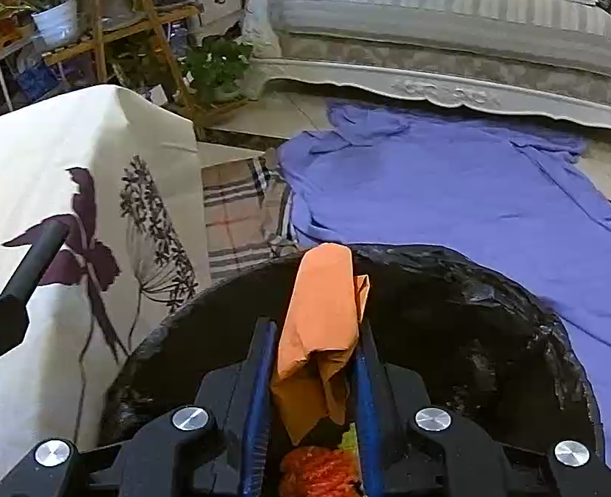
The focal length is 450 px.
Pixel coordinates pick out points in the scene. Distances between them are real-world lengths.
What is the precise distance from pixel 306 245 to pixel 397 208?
276 millimetres

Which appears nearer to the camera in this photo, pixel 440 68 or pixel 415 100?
pixel 440 68

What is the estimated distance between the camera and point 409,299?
0.304 meters

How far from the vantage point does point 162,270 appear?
42.0 cm

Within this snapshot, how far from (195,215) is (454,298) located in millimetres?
358

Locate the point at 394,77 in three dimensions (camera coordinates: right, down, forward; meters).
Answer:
(0.315, -0.604, 1.508)

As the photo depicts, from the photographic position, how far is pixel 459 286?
0.278m

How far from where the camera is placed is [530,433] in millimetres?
238

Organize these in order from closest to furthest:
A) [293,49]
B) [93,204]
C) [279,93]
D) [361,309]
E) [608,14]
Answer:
[361,309]
[93,204]
[608,14]
[293,49]
[279,93]

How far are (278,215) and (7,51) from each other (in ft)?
3.619

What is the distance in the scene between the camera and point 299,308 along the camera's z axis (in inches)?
4.59

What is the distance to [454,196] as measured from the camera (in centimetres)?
121.2

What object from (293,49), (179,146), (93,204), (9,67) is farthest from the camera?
(293,49)

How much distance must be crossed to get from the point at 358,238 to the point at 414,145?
47.6 centimetres

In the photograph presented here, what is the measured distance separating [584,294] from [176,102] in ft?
4.772

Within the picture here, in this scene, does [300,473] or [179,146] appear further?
[179,146]

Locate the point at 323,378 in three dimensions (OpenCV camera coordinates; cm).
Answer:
(0.4, 3.2, 10.7)

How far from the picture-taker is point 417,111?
1.564 meters

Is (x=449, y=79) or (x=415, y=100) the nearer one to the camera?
(x=449, y=79)

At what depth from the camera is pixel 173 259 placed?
438 millimetres

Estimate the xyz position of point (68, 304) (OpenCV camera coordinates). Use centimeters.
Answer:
(-12.2, 3.0, 21.1)

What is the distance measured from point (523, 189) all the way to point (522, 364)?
1.103m

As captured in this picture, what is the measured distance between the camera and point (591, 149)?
52.93 inches
